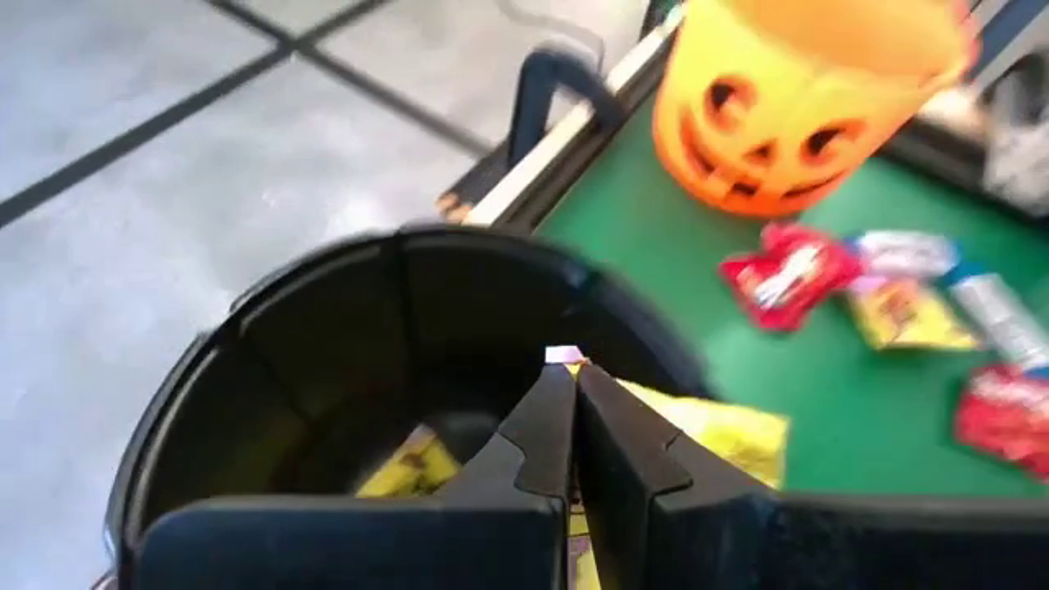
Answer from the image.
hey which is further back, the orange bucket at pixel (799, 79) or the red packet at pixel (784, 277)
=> The red packet.
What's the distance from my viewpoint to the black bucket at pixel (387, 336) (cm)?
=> 22.7 cm.
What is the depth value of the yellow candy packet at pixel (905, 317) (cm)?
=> 35.0 cm.
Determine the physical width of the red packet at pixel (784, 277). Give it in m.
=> 0.074 m.
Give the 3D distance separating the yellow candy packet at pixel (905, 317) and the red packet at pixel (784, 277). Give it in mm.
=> 86 mm.
